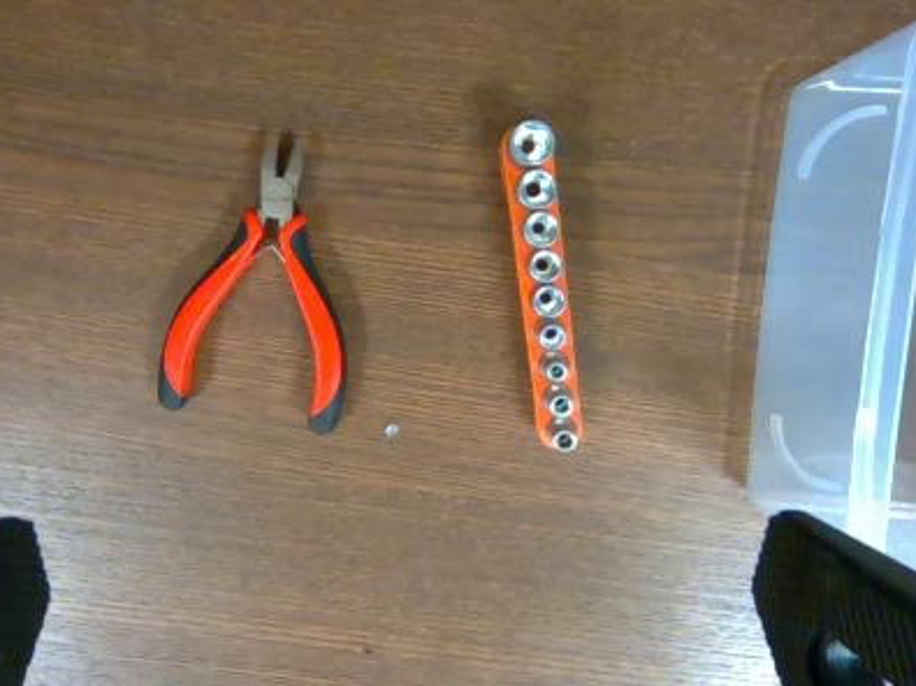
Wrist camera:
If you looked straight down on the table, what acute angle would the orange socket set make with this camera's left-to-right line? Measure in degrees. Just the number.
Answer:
83
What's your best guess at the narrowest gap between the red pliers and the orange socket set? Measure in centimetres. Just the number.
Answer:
6.5
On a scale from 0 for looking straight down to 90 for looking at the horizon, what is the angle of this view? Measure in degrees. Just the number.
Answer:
9
